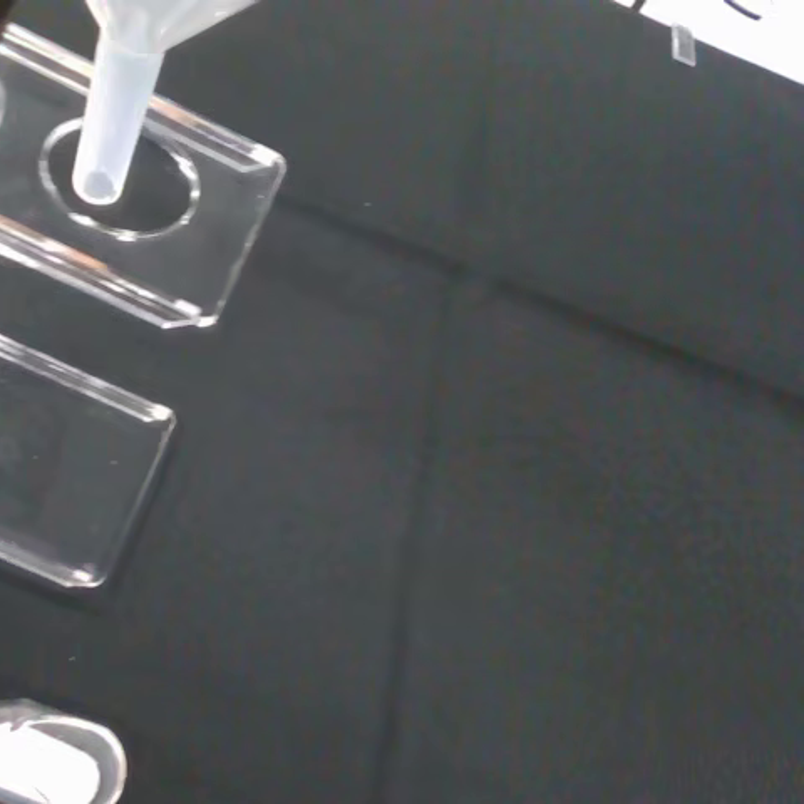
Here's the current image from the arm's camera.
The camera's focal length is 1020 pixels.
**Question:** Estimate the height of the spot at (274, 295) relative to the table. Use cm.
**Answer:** Its height is 0.0 cm.

